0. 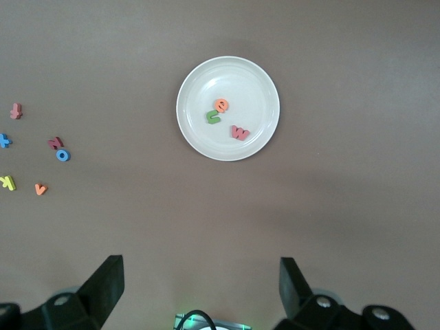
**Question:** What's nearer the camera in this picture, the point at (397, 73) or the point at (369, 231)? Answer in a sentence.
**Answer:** Between the point at (397, 73) and the point at (369, 231), the one that comes first in depth is the point at (397, 73).

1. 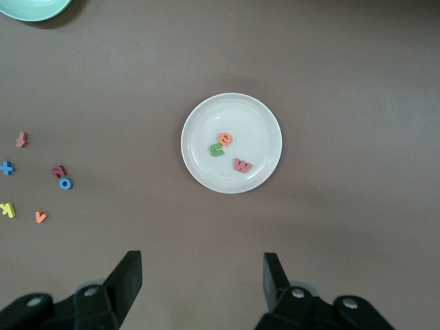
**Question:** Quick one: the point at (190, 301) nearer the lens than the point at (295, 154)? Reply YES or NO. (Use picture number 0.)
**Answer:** NO

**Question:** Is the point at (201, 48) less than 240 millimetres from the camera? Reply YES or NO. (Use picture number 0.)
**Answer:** NO

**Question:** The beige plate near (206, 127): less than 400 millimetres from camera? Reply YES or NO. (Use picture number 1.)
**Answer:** NO

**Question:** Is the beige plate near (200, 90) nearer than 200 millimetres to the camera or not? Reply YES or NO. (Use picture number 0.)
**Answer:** NO

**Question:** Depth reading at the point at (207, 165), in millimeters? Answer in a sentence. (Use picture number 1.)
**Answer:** The camera sees the point at (207, 165) at a depth of 551 millimetres.

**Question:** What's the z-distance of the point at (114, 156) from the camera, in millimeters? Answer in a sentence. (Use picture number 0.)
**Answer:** The point at (114, 156) has a depth from the camera of 571 millimetres.

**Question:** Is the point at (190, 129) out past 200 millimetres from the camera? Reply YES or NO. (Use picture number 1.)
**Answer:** YES

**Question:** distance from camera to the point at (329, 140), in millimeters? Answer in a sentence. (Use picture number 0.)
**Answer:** The point at (329, 140) has a depth from the camera of 542 millimetres.

